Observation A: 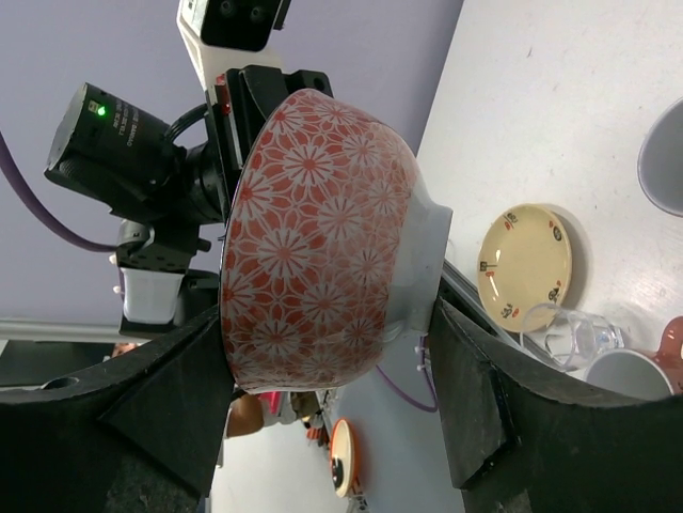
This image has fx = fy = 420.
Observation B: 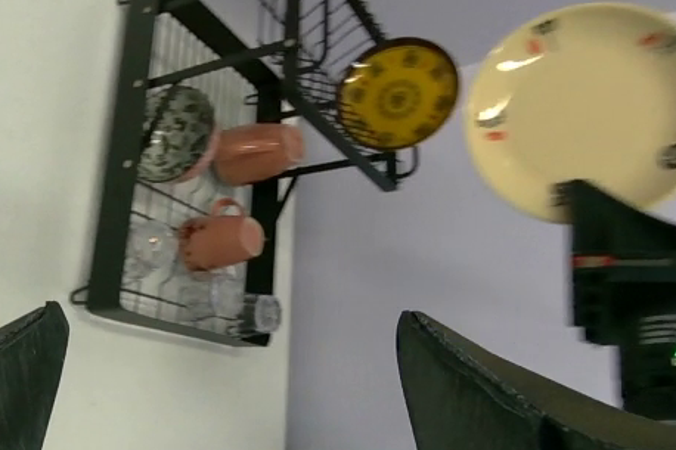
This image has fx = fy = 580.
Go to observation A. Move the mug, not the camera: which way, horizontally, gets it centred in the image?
left
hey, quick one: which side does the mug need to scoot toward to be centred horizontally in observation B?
right
